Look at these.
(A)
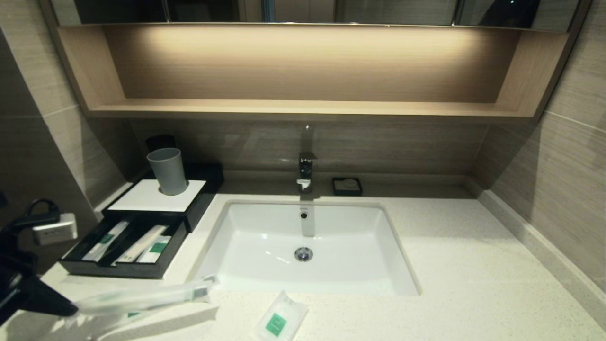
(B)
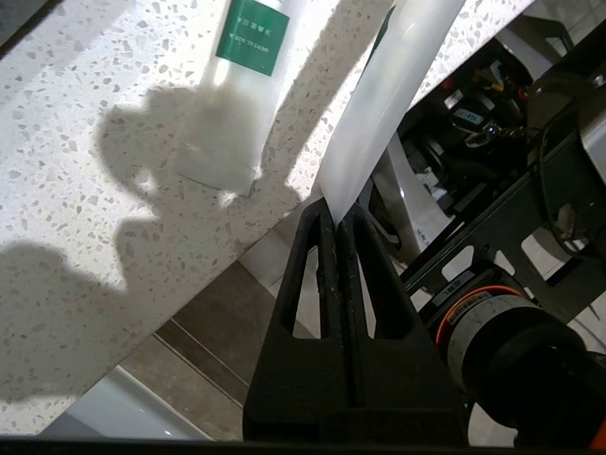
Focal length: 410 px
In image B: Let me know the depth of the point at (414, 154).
Roughly 941 millimeters.
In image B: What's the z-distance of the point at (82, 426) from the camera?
Somewhere near 486 millimeters.
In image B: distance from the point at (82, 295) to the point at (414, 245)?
Roughly 831 millimeters.
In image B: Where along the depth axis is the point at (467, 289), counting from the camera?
332 millimeters from the camera.
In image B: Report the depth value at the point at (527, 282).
Maybe 364 millimeters.
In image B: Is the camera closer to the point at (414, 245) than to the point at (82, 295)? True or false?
False.
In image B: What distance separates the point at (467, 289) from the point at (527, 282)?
That's roughly 73 millimeters.
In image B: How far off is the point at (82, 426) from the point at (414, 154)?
Around 801 millimeters, point to point.
